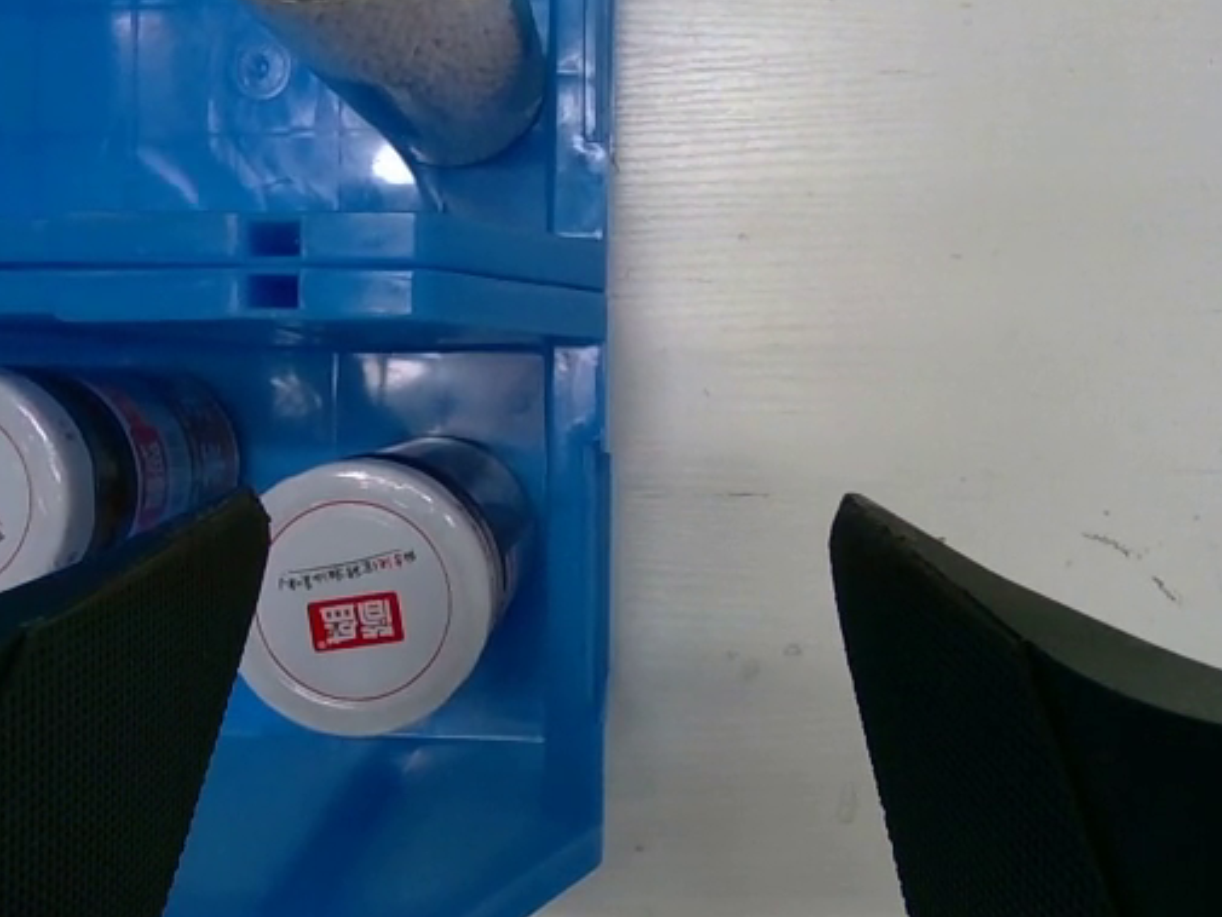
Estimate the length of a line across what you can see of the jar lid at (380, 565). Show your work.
True size ≈ 6.0 cm
Edge pixels: (357, 735), (394, 464)
Apparent size = √((394 − 357)² + (735 − 464)²) = 274 px
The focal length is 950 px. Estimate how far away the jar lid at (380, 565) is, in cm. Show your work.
Distance = focal length × true size / apparent size = 950 × 6.0 / 274 = 20.8 cm
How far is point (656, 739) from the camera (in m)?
0.302
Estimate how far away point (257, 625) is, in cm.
20.6
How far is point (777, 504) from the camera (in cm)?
29.7
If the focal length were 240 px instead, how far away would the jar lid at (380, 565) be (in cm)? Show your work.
Distance = focal length × true size / apparent size = 240 × 6.0 / 274 = 5.3 cm
